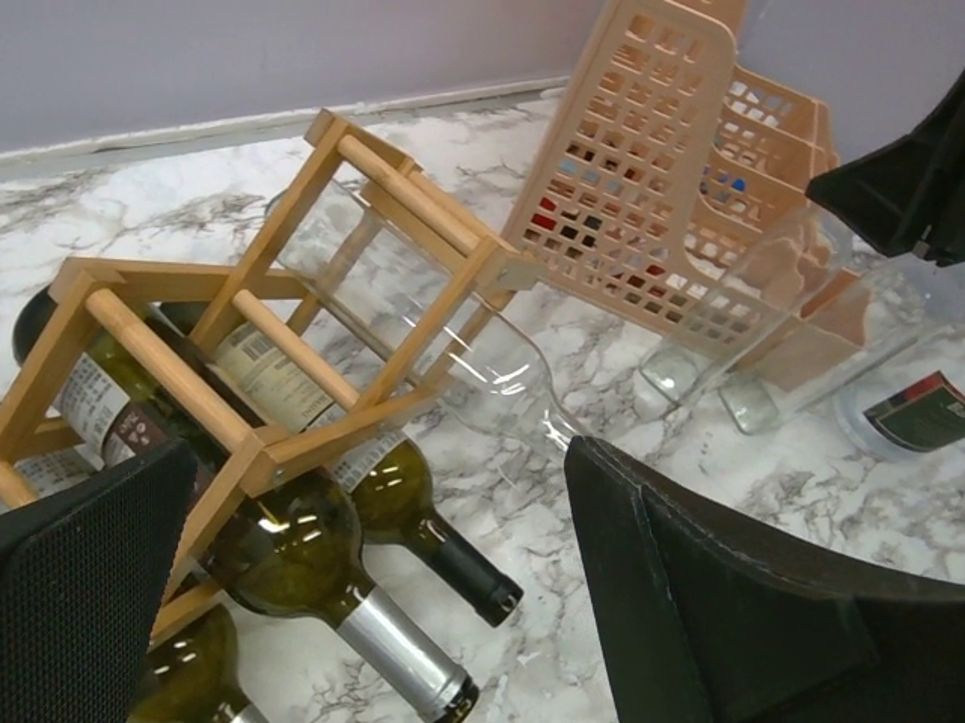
Prompt: How far across, left or right, is the wine bottle at column 193, row 661 from the jaws?
Response: 10.4 centimetres to the left.

Prompt: Distance between end-effector fingertips and the labelled bottle at column 55, row 470?
Response: Around 27.8 centimetres.

Prompt: How far must the jaws travel forward to reach the level of the wine bottle at column 193, row 661?
Response: Around 1.9 centimetres.

